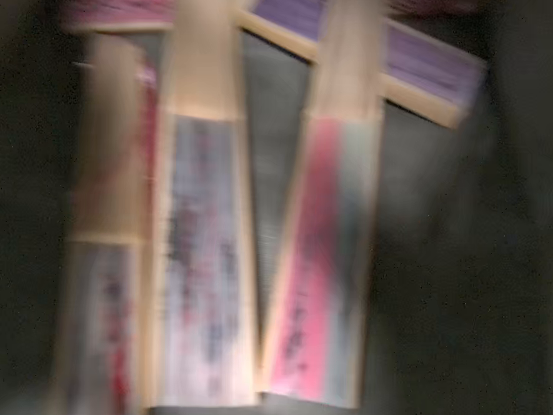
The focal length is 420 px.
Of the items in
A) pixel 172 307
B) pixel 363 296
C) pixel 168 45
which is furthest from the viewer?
pixel 168 45

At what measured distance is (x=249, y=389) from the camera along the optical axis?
142 millimetres

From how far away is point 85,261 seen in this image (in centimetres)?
14.9

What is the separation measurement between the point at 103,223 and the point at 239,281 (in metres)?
0.056

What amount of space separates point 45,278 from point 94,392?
1.83 inches

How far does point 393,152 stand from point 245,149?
0.070 m

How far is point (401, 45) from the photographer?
0.205m

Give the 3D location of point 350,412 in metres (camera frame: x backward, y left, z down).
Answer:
(-0.151, -0.028, 0.072)

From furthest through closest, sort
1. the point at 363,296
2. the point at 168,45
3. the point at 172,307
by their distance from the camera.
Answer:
the point at 168,45 > the point at 363,296 > the point at 172,307

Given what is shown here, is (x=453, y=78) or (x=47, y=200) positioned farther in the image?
(x=453, y=78)

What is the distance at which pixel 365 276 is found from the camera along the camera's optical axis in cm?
17.2

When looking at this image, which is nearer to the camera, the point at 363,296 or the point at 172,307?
the point at 172,307

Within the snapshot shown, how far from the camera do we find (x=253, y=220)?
174 millimetres

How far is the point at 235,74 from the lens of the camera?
190 millimetres

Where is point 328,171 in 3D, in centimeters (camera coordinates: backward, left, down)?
(-18.1, -2.1, -1.2)

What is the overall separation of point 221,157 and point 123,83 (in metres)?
0.053

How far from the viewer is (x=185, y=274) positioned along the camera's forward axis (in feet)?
0.501

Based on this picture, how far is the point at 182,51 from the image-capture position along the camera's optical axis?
0.189m

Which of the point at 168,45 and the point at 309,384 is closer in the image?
the point at 309,384

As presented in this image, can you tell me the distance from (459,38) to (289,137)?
9.2cm

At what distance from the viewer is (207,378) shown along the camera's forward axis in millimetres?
140

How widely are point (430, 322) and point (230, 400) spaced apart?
0.288 ft

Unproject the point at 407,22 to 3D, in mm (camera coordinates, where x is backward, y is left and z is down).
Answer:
(-216, -59, -77)
